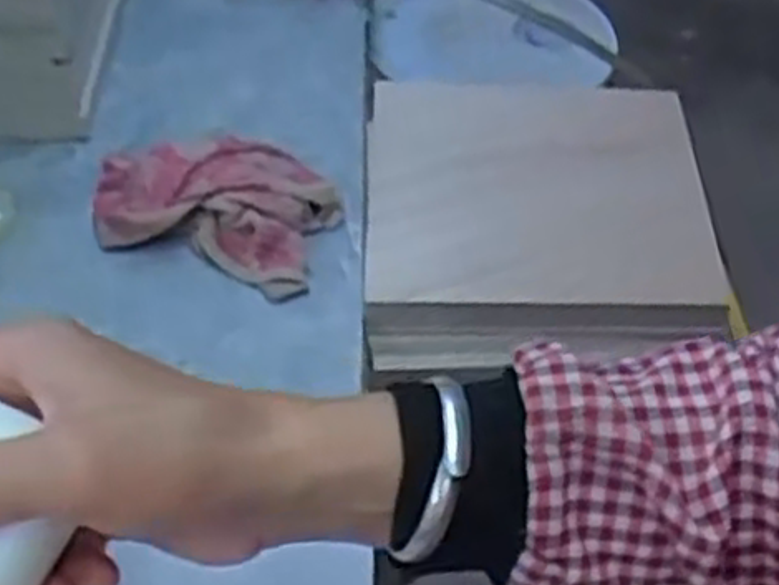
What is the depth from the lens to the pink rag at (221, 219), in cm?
57.5
